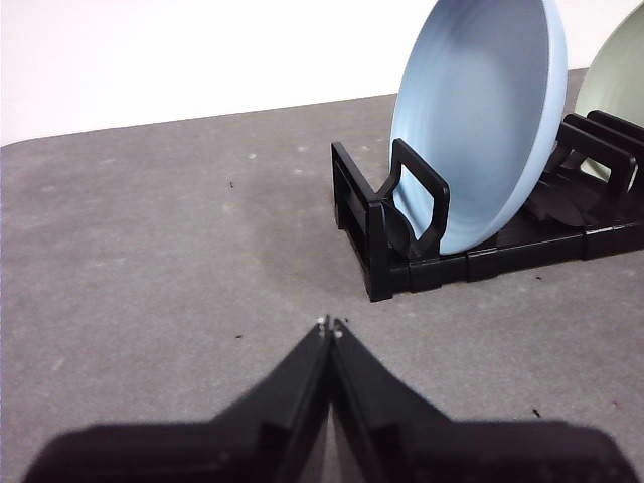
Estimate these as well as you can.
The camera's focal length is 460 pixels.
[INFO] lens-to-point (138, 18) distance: 65.7 centimeters
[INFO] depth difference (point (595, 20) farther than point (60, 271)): 39.2 centimeters
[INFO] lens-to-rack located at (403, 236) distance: 35.9 centimeters
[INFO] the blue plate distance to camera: 34.2 centimeters
